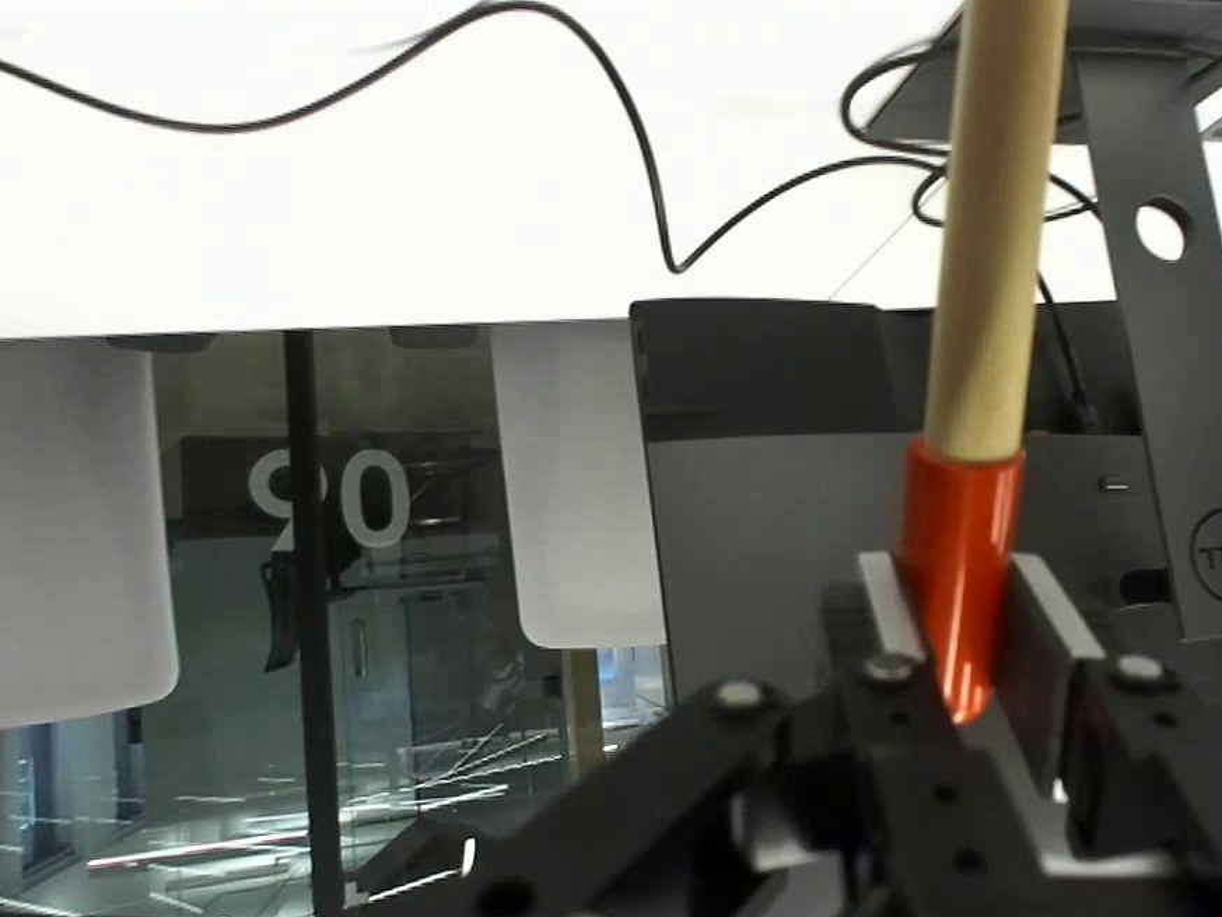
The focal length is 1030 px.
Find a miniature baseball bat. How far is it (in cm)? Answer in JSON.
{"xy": [997, 212], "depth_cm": 14.9}
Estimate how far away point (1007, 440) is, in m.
0.16
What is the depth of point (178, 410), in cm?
438.4
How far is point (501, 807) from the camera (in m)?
5.11
